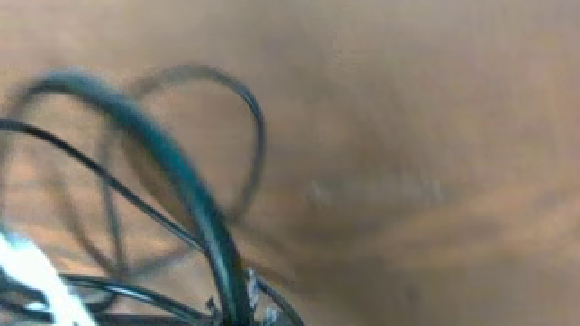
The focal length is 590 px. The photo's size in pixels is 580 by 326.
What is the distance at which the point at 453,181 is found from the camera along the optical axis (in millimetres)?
357

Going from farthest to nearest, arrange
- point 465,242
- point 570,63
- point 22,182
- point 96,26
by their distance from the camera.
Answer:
point 570,63 > point 96,26 > point 465,242 > point 22,182

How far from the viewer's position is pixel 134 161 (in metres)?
0.334

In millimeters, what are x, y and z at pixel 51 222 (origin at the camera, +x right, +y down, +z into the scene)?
(-132, 33, 313)

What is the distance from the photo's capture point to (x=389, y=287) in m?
0.326

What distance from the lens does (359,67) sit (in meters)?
0.380

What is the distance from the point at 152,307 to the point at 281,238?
80 mm

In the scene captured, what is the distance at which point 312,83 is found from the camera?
0.371m

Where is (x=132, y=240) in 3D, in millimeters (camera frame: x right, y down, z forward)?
(-87, 43, 316)

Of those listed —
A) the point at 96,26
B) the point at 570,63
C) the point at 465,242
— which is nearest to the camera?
the point at 465,242

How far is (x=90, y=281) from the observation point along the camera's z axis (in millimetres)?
304

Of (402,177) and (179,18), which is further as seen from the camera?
(179,18)

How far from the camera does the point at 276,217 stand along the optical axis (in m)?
0.333

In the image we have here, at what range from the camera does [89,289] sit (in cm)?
30.2

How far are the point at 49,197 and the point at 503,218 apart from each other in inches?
10.25

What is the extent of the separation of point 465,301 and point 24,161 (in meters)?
0.259

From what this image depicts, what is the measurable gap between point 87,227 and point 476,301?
21.7cm

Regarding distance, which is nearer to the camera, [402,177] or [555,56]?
[402,177]

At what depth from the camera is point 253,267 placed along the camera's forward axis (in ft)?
1.048

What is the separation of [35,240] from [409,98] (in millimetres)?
239

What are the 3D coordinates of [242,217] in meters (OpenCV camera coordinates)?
(-0.028, 0.030, 0.329)

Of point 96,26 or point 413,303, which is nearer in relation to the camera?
point 413,303

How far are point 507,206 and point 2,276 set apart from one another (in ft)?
0.940
